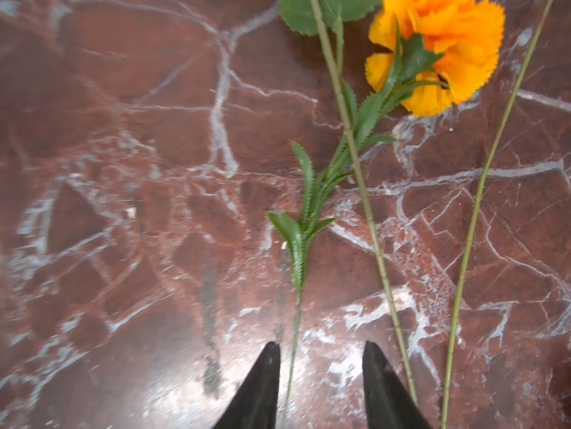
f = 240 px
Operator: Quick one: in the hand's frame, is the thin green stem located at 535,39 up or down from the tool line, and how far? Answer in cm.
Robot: 11.3 cm up
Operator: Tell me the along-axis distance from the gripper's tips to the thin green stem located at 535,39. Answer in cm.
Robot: 12.9 cm
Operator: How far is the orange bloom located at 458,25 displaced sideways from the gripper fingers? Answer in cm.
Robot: 6.2 cm right
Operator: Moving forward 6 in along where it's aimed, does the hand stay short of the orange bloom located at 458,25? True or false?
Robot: False
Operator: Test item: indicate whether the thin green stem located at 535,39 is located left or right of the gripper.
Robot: Right
